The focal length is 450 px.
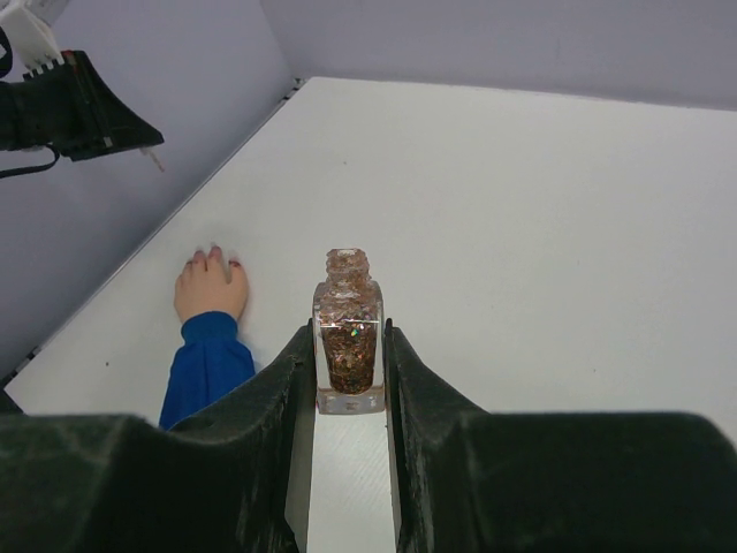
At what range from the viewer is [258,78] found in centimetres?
84.2

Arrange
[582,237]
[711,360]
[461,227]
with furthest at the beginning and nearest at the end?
1. [461,227]
2. [582,237]
3. [711,360]

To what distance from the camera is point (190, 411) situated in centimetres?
40.3

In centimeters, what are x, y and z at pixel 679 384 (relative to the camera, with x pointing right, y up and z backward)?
(25.0, -8.5, -36.2)

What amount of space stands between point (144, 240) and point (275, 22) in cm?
45.6

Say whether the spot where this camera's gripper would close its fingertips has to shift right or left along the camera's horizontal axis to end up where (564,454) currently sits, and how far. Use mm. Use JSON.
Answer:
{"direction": "right", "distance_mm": 20}

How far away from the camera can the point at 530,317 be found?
1.427ft

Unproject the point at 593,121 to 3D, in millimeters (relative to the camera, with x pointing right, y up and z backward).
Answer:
(285, 202, -575)

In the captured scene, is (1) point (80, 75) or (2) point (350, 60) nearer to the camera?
(1) point (80, 75)

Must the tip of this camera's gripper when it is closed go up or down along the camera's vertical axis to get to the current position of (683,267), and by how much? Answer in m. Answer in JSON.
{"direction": "up", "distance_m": 0.030}

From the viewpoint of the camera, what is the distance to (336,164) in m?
0.67

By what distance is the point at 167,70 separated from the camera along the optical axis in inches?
27.47

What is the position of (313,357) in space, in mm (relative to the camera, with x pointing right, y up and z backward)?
(-16, -22, -126)

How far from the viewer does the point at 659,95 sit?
56.3 centimetres

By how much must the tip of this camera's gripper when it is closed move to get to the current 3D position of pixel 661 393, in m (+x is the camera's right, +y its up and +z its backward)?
(0.241, -0.073, -0.212)

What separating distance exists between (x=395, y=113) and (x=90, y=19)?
1.430 ft

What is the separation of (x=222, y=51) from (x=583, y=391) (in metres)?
0.76

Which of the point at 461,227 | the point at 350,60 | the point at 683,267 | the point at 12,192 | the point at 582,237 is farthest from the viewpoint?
the point at 350,60

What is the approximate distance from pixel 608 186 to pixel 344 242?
31.1cm

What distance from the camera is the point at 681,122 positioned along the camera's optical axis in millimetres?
532

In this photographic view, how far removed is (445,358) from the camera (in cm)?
43.3

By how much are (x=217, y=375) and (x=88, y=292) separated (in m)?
0.41

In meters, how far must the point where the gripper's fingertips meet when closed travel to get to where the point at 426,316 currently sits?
0.33

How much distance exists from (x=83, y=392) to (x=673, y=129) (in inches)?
30.35

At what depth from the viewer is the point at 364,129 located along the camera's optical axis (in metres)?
0.71

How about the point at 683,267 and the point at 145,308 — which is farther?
the point at 145,308

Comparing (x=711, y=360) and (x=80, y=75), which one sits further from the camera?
(x=80, y=75)
